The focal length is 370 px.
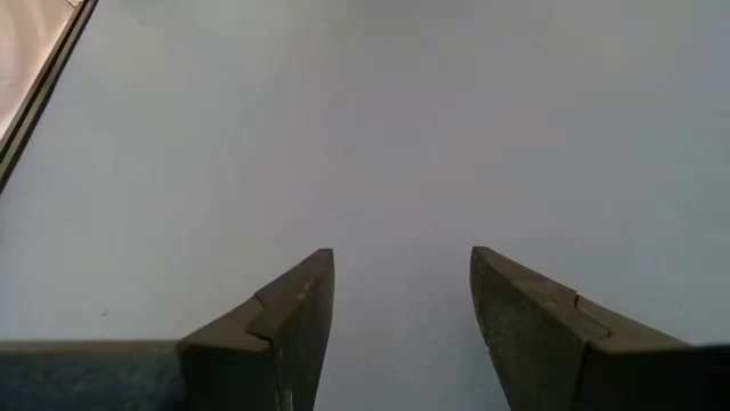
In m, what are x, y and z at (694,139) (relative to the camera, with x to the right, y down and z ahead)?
(0.119, -0.024, 0.134)

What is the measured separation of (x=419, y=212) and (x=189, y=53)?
20.4 cm

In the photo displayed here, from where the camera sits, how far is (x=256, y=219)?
164mm

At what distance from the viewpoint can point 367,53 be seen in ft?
0.668

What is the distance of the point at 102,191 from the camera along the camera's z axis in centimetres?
19.9

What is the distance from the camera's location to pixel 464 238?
13.6 centimetres

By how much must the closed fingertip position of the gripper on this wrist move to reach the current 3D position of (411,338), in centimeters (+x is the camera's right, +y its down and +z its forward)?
(0.4, 2.5, 1.4)

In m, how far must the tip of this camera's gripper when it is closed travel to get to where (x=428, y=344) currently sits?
0.030

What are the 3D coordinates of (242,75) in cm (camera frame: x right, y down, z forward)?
(-7.4, -7.8, 22.1)

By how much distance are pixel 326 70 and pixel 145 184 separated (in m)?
0.113

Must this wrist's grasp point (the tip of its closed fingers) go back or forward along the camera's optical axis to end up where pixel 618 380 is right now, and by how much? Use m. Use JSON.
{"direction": "back", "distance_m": 0.059}

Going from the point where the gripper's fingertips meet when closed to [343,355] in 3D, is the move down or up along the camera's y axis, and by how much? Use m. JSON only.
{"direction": "down", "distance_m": 0.031}

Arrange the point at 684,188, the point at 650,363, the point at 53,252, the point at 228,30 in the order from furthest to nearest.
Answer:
the point at 228,30 → the point at 53,252 → the point at 684,188 → the point at 650,363

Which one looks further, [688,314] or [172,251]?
[172,251]

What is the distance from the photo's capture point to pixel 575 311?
0.222ft

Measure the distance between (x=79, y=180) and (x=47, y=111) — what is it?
0.306 feet

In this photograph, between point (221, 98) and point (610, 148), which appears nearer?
point (610, 148)

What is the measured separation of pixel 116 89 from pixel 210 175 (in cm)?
12.9

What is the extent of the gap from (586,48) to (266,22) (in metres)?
0.191

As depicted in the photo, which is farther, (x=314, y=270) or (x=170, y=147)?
(x=170, y=147)

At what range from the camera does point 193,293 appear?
152 millimetres

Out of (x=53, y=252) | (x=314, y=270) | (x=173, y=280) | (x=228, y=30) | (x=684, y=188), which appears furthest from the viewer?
(x=228, y=30)

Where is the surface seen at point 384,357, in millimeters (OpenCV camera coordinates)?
(6, 49, 122)

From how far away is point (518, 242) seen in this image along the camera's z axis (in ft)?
0.429

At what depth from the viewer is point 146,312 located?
0.502 ft

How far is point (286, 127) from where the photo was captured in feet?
0.620
